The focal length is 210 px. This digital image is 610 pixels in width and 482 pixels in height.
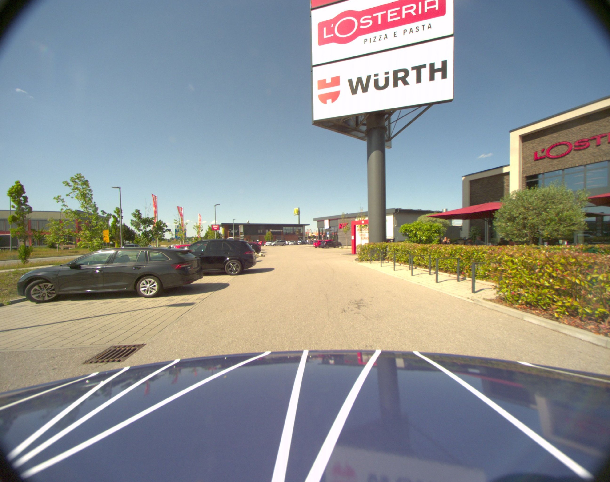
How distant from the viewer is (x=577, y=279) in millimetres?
3226

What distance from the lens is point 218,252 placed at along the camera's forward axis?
33.9 ft

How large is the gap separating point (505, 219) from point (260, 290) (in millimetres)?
8013

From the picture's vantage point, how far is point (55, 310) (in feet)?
18.5

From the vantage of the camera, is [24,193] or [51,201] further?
[24,193]

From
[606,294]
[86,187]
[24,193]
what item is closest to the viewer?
[606,294]

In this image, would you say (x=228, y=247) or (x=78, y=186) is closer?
(x=228, y=247)

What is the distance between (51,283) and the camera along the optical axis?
5.71m

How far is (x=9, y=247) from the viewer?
41373 mm

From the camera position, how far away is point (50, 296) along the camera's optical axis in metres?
5.91

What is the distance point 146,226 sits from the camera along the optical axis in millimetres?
17829

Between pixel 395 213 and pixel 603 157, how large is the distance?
1895 cm

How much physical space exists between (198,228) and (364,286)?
3057 centimetres

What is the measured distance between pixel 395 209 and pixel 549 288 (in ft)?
95.1

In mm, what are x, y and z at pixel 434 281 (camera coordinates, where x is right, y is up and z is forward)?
(4601, -1364, 7686)

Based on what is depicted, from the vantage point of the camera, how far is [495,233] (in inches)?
265

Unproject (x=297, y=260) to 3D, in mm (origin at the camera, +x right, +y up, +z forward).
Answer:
(-752, -1441, 17778)

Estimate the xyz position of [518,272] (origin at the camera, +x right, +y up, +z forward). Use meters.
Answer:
(3.99, -0.54, 4.03)

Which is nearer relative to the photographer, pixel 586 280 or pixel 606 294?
pixel 606 294

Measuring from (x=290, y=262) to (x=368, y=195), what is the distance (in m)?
7.49

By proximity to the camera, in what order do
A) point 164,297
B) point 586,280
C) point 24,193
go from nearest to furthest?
1. point 586,280
2. point 164,297
3. point 24,193

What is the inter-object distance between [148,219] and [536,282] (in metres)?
22.4

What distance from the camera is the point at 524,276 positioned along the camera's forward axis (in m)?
3.94
